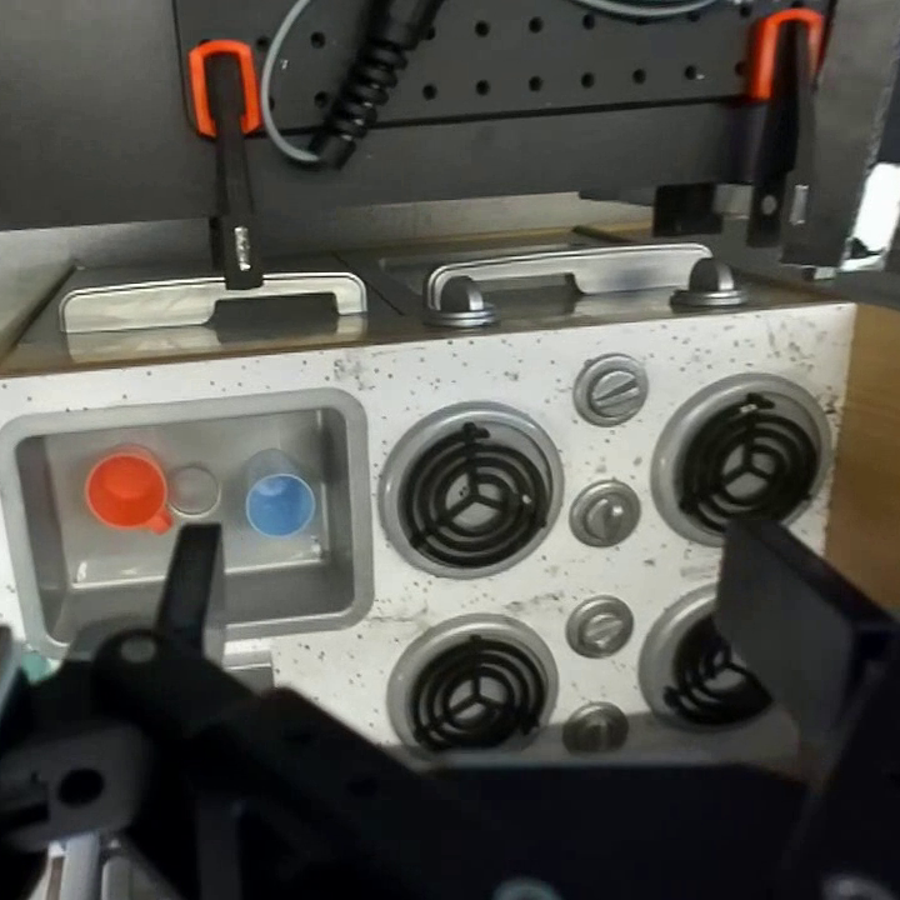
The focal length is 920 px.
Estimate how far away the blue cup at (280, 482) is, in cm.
69.3
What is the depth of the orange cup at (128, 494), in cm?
67.6
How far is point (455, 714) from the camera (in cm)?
68.4
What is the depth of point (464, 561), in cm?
63.9
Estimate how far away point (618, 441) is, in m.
0.629
